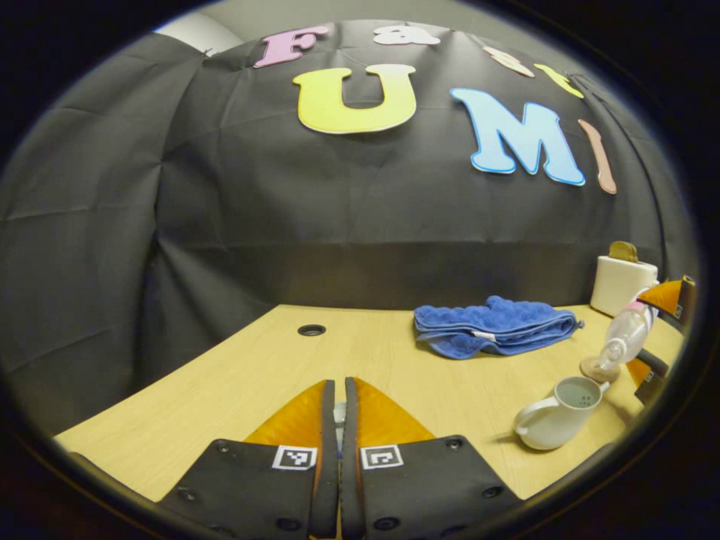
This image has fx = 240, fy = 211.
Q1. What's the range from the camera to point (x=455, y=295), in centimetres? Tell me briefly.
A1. The distance between the lens and point (x=455, y=295) is 54.1 centimetres.

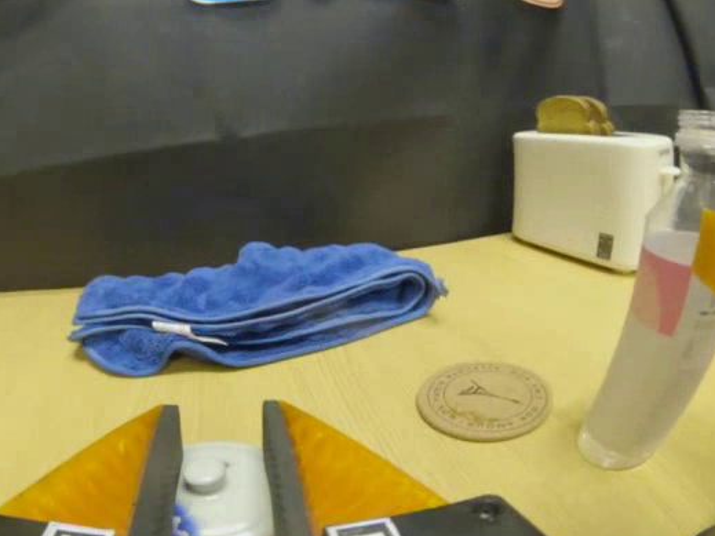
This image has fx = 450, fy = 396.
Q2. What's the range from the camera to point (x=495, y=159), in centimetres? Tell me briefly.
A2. The distance between the lens and point (x=495, y=159) is 59.1 centimetres.

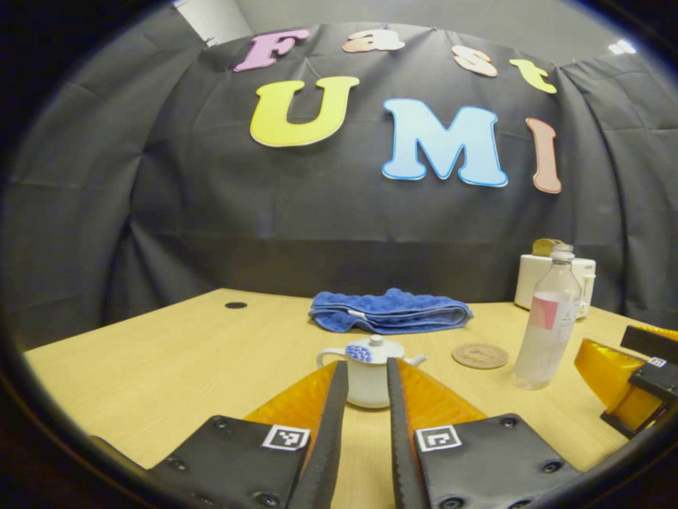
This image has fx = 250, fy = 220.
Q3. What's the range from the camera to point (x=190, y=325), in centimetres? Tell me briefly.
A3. The distance between the lens and point (x=190, y=325) is 42.2 centimetres.

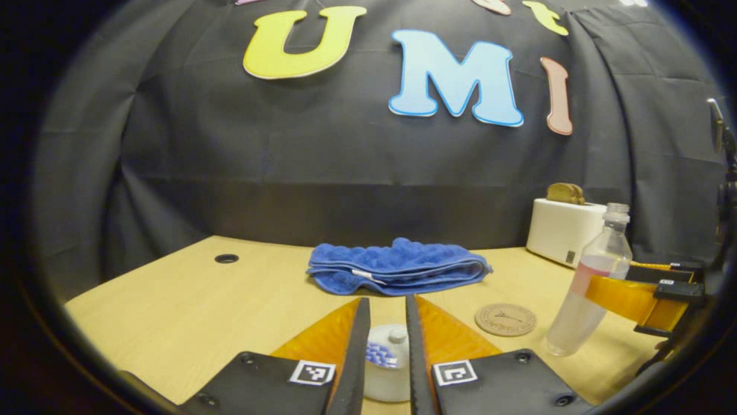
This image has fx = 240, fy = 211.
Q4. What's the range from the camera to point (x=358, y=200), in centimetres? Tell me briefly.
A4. The distance between the lens and point (x=358, y=200) is 56.6 centimetres.

